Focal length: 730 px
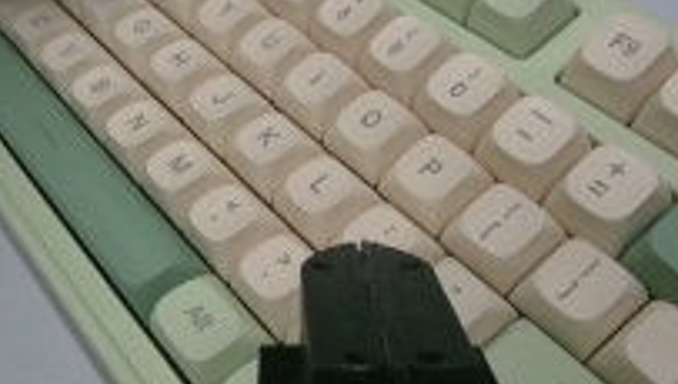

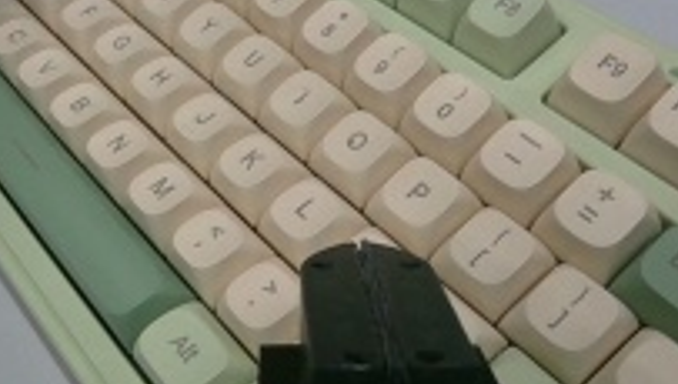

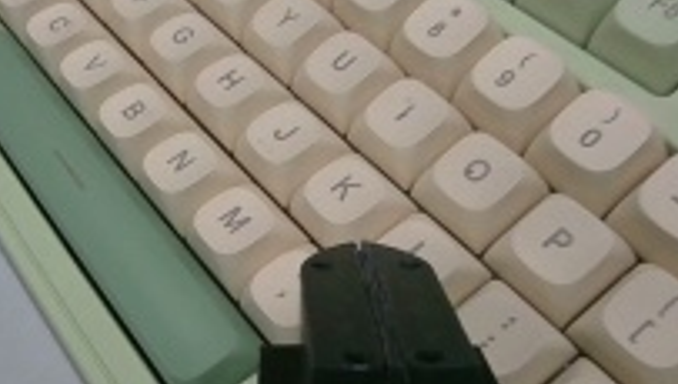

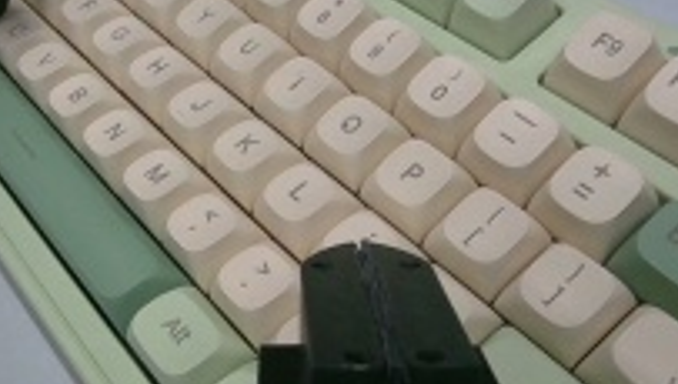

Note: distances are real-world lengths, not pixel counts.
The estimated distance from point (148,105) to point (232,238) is 5 cm.
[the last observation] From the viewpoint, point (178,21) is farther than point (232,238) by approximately 4 cm.
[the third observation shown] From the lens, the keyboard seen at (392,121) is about 14 cm away.
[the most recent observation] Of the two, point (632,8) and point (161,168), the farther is point (632,8).
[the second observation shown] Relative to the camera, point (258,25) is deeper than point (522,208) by 4 cm.
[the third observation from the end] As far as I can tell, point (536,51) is 17 cm from the camera.
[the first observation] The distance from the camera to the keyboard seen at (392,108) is 16 cm.
